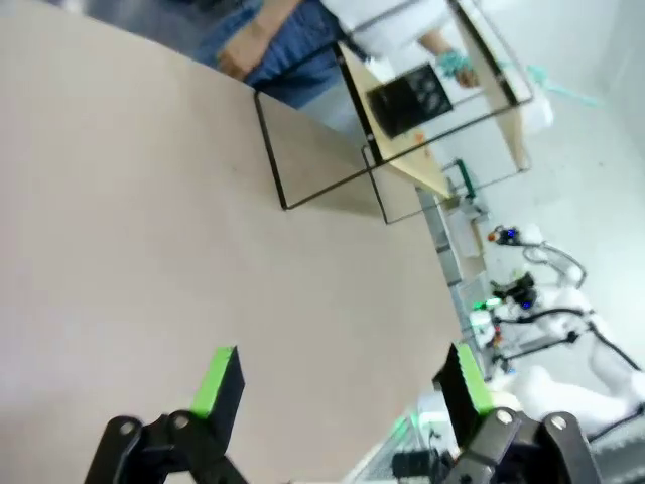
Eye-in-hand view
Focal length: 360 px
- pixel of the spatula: No spatula in this image
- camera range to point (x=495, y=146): 2920 millimetres
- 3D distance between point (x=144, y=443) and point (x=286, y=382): 352 millimetres
